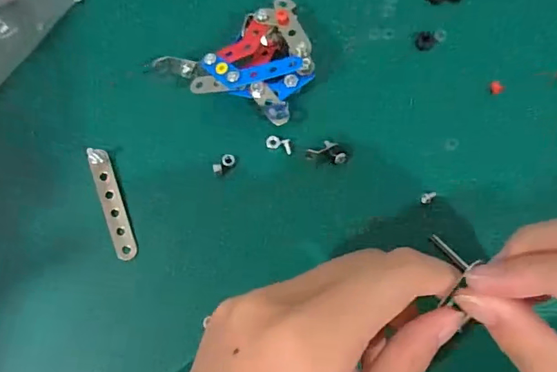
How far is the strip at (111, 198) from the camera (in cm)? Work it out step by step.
Opposite edges: (96, 148), (130, 261)
Real span: about 6.0 cm
Span in pixels = sqrt((130 - 96)^2 + (261 - 148)^2) = 118 px
Focal length: about 480 px
Depth = focal length * real span / span in pixels = 480 * 6.0 / 118 = 24.4 cm
